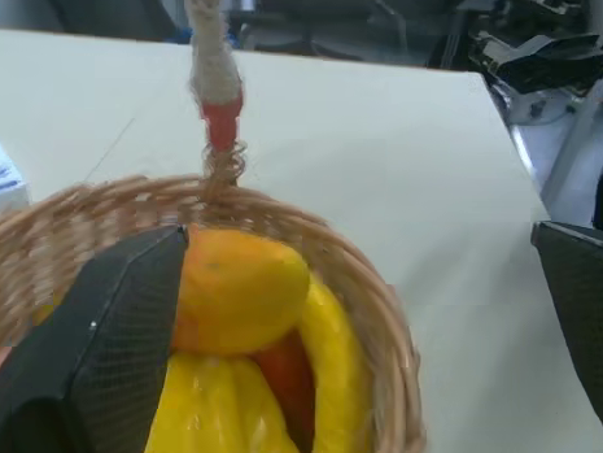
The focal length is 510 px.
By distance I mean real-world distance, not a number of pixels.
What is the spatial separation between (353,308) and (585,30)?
0.209 metres

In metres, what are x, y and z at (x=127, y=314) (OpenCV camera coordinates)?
(-0.024, 0.012, 0.071)

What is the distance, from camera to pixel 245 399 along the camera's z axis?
22.1 centimetres

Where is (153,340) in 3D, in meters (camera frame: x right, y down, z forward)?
(-0.023, 0.018, 0.082)

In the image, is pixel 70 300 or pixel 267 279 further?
pixel 267 279

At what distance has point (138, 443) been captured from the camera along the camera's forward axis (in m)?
0.076

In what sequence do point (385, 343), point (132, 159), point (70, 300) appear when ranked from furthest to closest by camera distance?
point (132, 159)
point (385, 343)
point (70, 300)

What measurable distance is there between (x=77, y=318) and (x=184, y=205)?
0.197m

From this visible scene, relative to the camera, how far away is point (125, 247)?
0.270ft

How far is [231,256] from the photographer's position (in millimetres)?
219

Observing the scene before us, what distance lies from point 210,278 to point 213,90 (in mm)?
78

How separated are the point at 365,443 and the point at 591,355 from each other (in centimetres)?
12.0

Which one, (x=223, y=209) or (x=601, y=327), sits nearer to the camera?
(x=601, y=327)

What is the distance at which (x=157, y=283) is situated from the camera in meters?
0.084

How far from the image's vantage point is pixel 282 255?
220mm

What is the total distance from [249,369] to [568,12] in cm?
25.3

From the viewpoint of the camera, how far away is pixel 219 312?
21.5cm

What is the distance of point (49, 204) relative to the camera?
0.239 m

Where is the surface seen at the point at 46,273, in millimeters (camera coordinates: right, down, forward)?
(-125, 23, 251)

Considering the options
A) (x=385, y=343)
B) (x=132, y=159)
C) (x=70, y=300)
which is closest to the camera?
(x=70, y=300)

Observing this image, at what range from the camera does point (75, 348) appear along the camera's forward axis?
0.061 metres

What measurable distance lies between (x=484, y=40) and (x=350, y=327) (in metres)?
0.175

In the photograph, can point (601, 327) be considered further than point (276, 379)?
No
